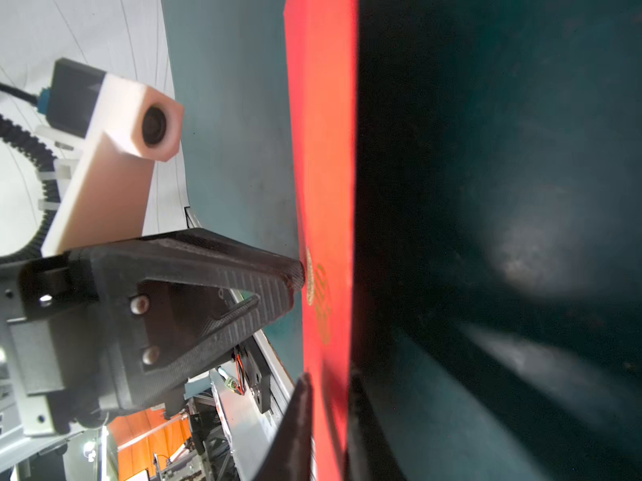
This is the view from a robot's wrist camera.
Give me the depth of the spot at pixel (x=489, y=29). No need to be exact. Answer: about 62 mm
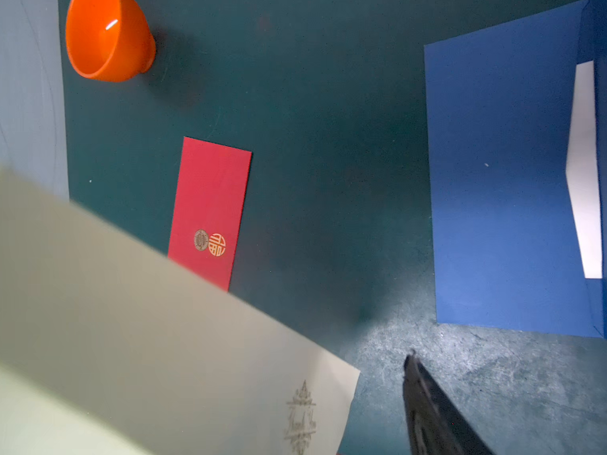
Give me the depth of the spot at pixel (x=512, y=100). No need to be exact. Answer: about 186 mm
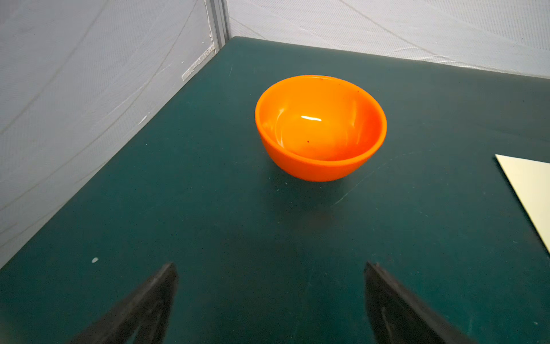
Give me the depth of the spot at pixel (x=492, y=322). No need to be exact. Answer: about 128 mm
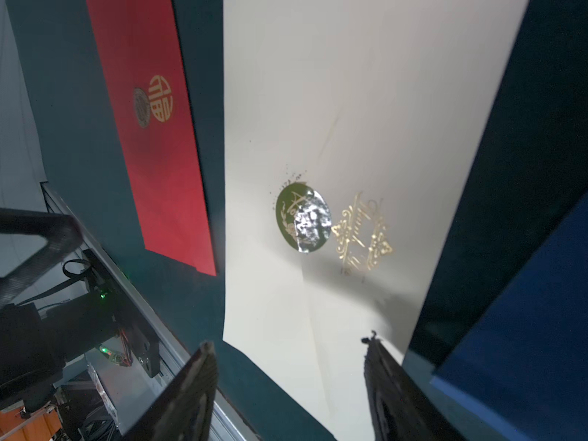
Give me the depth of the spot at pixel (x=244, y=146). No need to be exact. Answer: about 121 mm
